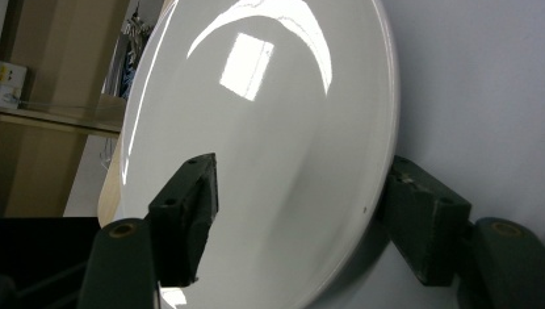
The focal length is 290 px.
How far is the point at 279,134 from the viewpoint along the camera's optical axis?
124 millimetres

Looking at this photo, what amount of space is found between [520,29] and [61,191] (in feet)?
5.24

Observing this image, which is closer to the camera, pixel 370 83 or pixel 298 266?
pixel 370 83

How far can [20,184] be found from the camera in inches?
45.72

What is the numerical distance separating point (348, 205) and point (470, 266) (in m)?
0.04

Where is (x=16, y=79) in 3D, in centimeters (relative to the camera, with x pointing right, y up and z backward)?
(-94.0, 27.5, -103.2)

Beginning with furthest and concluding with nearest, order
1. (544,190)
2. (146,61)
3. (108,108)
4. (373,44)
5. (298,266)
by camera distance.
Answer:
(108,108)
(146,61)
(298,266)
(373,44)
(544,190)

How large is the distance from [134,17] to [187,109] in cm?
206.1

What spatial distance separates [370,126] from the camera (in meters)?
0.09

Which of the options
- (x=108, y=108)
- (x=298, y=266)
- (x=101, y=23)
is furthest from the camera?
(x=108, y=108)

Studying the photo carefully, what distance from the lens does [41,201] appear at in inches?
48.98

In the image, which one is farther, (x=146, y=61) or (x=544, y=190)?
(x=146, y=61)

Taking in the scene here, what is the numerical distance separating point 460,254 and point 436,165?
3.6cm

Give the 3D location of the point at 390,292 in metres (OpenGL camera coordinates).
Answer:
(0.041, -0.047, -0.097)

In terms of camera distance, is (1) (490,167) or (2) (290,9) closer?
(1) (490,167)

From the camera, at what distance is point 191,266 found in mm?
73

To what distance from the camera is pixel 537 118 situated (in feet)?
0.26

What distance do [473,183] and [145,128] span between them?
0.21 meters

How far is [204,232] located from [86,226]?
1.01 m

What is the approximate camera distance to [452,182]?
90 millimetres

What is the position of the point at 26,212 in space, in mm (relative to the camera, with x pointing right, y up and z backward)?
(-1066, -251, -1221)

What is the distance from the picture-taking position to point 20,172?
1.14 metres

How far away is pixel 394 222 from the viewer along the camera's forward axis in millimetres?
78
